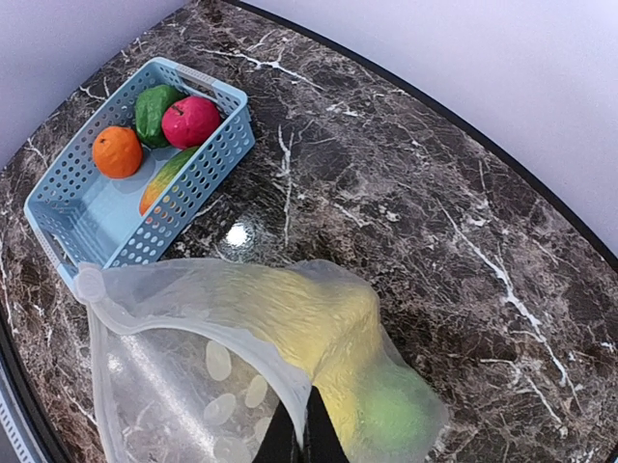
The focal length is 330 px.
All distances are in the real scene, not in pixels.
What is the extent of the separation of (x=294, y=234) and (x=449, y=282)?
0.184 m

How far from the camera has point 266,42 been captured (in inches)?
19.80

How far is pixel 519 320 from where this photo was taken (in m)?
0.309

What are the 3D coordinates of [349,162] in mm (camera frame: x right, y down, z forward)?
(61, -86, 401)

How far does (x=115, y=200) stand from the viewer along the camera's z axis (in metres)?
0.424

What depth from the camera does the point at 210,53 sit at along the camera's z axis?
51.3cm

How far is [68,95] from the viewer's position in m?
0.558

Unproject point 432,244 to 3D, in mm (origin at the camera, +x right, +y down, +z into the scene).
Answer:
(149, 14, 353)

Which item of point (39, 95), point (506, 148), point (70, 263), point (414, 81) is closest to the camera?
point (70, 263)

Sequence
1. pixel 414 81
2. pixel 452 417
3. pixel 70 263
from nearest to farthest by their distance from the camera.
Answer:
pixel 452 417 < pixel 70 263 < pixel 414 81

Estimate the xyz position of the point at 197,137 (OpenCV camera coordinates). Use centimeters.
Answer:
(-12.6, -11.7, 38.2)

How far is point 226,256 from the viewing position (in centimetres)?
37.8

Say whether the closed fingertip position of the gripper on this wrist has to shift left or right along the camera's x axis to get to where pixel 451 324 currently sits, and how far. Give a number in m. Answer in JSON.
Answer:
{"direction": "right", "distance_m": 0.162}

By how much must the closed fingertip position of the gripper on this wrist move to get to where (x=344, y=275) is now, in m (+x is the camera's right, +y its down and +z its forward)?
(0.046, -0.006, 0.254)

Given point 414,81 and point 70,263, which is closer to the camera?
point 70,263

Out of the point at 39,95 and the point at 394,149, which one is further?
the point at 39,95

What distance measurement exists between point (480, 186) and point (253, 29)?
1.534 feet

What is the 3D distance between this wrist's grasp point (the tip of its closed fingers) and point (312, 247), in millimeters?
279

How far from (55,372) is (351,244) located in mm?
441

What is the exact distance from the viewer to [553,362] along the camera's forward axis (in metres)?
0.285

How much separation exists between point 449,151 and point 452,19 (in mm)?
171

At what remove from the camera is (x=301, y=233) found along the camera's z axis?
37.6 centimetres

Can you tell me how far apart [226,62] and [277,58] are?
0.291ft

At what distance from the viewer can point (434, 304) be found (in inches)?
13.02

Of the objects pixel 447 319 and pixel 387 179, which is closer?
pixel 447 319

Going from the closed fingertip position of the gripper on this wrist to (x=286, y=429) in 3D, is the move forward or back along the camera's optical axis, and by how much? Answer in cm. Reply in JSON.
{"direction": "back", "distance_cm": 2.5}

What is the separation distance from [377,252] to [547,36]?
30.8cm
